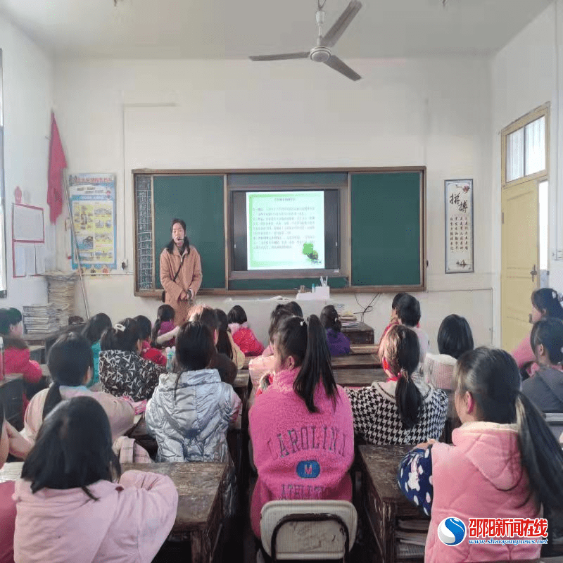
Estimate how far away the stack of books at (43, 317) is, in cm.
471.9
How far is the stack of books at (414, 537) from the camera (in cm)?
130.0
